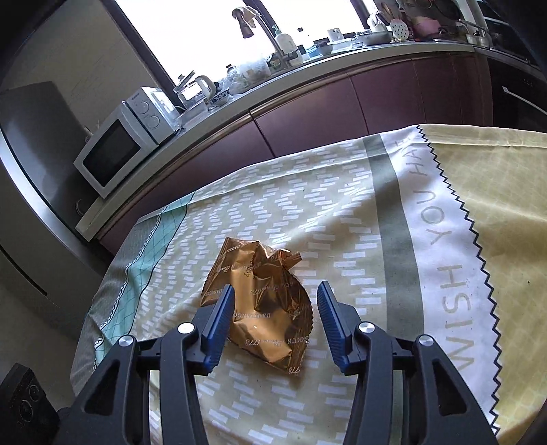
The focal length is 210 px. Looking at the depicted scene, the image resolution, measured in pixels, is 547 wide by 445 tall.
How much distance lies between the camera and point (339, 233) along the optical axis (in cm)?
15.1

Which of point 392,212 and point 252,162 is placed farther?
point 252,162

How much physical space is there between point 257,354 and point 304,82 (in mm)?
642

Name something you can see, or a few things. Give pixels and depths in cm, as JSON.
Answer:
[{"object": "microwave", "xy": [116, 147], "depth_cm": 58.9}, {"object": "kitchen counter", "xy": [307, 68], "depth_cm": 45.0}]

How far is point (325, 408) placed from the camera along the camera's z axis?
84 mm

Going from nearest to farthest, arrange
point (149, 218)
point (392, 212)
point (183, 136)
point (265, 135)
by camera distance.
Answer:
point (392, 212)
point (149, 218)
point (183, 136)
point (265, 135)

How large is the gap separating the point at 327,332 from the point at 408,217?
0.10m

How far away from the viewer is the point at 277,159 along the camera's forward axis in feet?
0.87

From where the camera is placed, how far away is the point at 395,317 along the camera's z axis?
0.327 ft

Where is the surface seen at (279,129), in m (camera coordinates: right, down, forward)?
(0.014, -0.313, 0.556)

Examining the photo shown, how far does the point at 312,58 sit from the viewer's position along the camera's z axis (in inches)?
31.10

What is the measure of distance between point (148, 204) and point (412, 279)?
2.295 feet

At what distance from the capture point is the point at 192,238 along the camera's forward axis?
0.845ft

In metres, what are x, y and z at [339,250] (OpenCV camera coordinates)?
(0.047, 0.009, 0.147)

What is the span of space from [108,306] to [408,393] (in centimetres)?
40.8

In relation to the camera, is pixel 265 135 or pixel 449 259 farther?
pixel 265 135

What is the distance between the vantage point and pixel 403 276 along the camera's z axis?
0.368 feet

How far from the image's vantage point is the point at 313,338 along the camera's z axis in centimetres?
11.6
